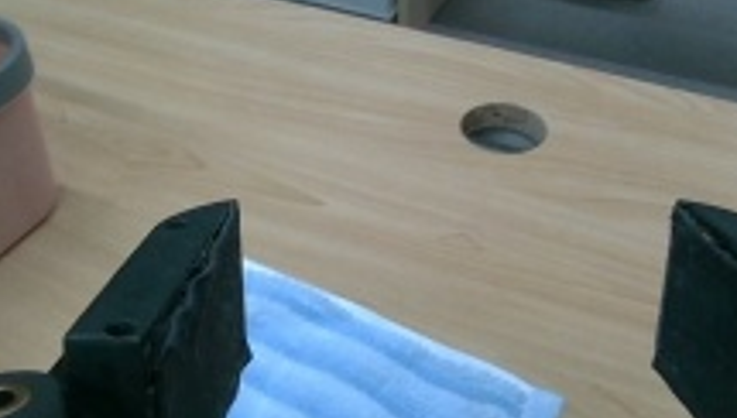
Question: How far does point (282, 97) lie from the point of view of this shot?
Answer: 45.4cm

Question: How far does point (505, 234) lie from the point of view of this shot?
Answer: 35.9cm

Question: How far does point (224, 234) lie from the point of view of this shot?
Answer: 9.1cm

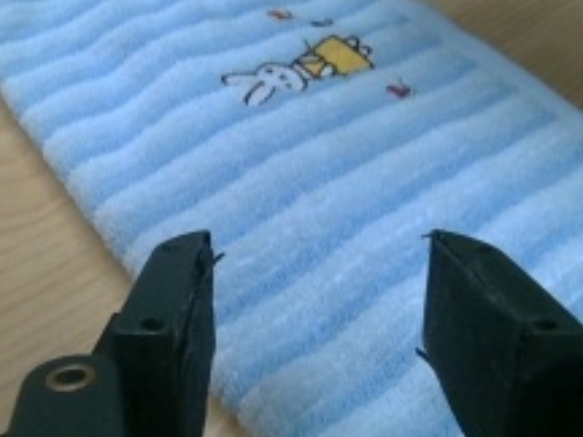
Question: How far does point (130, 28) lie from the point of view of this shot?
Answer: 22.3cm

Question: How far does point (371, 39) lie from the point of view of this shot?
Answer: 23.4cm

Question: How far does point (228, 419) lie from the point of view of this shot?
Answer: 14.4cm

